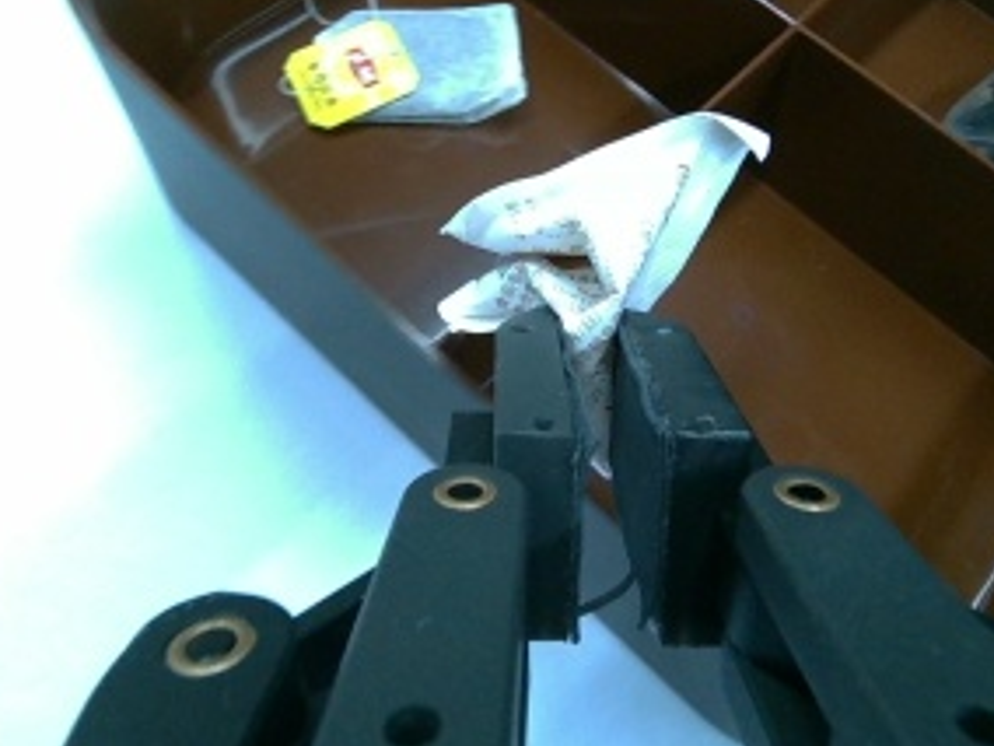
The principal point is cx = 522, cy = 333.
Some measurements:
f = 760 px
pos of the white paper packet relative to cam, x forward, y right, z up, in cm (10.5, 1.3, 1.7)
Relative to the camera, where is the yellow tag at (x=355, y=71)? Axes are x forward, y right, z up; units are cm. (20.9, -4.6, 7.2)
